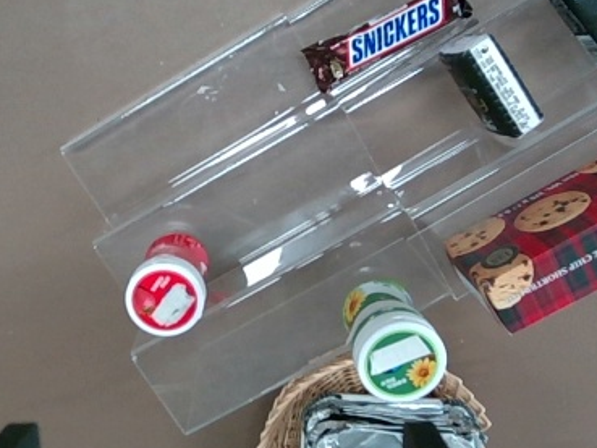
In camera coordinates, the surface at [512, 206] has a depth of 529 millimetres.
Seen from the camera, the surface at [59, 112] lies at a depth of 543 millimetres.
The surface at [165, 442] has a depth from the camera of 634 millimetres.
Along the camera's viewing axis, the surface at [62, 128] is 547 millimetres out.
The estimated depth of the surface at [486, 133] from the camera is 569 millimetres.
